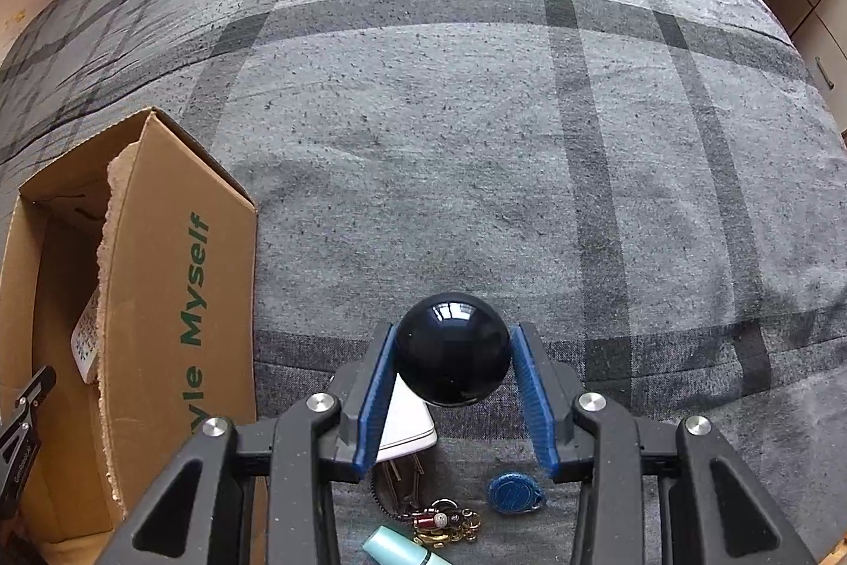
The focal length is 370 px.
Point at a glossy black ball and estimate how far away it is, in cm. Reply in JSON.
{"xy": [453, 350], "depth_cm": 10.1}
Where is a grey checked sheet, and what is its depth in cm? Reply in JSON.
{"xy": [493, 124], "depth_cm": 23.0}
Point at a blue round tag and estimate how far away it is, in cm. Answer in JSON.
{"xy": [514, 492], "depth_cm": 16.0}
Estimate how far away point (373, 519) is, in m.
0.16
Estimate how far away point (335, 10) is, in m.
0.27
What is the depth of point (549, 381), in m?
0.09
